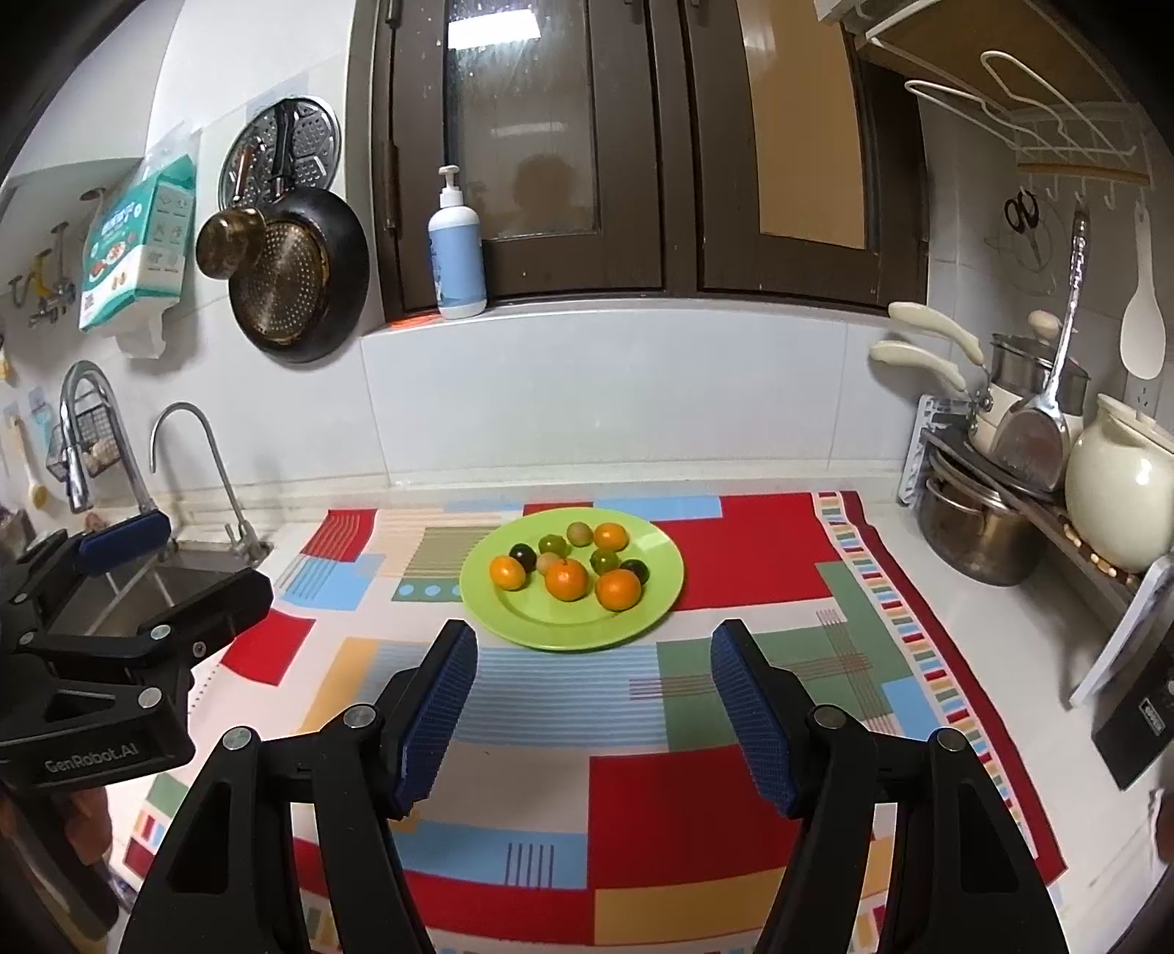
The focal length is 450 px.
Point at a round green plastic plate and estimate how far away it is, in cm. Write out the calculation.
Pixel: (657, 591)
Edge pixels: (459, 579), (685, 579)
Apparent span = 685 - 459 = 226 px
True span ≈ 21.5 cm
Depth = focal length * true span / apparent span = 450 * 21.5 / 226 = 42.8 cm
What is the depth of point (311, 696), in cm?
30.9
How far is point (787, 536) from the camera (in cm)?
48.5
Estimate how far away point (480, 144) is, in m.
0.413
